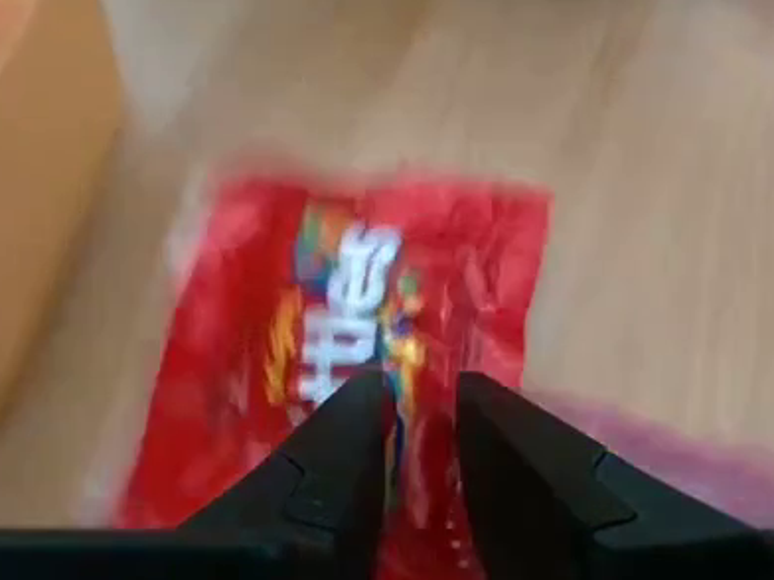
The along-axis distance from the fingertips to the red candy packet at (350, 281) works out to 1.8 cm.
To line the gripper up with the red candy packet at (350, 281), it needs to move 1.4 cm to the left.
